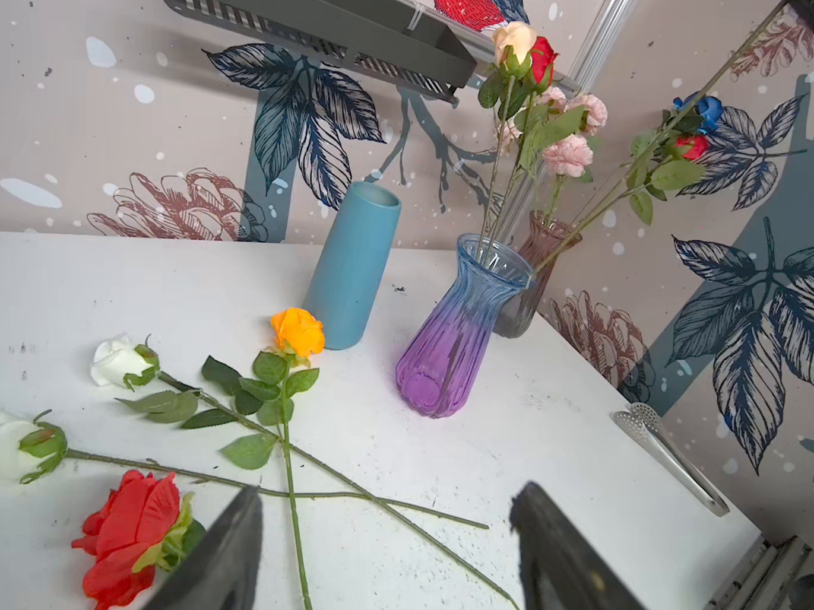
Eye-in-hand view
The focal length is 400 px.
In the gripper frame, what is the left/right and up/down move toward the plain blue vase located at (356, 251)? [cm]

Left by 3.4cm / down by 11.5cm

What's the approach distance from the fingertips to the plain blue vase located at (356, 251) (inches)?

15.9in

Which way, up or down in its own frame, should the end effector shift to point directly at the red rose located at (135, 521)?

Down

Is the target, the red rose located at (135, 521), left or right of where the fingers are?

Left

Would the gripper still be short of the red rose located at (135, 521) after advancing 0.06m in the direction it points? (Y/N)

Y

